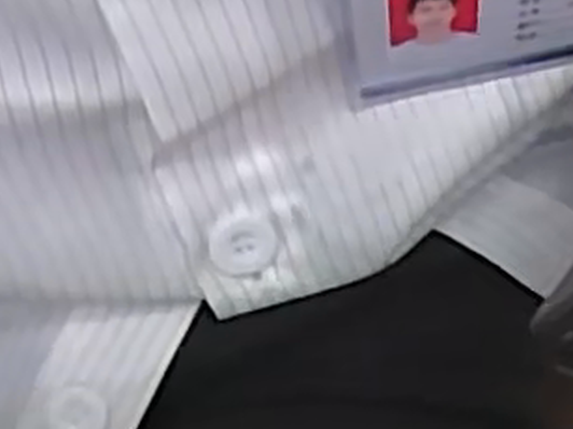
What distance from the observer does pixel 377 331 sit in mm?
368

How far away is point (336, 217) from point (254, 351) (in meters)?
0.048

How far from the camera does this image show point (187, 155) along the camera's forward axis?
33.4cm

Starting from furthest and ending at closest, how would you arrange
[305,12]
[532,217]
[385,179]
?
[532,217], [385,179], [305,12]

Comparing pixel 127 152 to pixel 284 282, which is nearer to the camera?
pixel 127 152

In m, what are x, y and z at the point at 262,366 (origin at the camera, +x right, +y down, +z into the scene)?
(-0.007, 0.046, 0.358)

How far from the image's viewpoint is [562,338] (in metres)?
0.266

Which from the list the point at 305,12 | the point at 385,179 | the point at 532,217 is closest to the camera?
the point at 305,12

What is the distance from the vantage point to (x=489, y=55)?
335mm

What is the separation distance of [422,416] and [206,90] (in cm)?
12.5

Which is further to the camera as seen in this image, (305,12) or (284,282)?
(284,282)

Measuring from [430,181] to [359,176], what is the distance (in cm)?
2.2

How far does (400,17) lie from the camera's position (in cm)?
31.1

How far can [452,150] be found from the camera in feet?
1.156

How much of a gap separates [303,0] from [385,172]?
0.235 ft

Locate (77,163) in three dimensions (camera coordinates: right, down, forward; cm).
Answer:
(-5.4, -1.3, 32.3)

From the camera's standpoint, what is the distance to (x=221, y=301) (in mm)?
358

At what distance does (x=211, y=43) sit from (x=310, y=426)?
4.87 inches

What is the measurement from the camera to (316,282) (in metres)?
0.363

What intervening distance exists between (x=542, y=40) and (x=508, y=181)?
0.251 ft

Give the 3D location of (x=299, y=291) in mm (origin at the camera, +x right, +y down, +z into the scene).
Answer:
(5, 24, 363)

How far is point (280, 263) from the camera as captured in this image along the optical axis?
35.7 cm
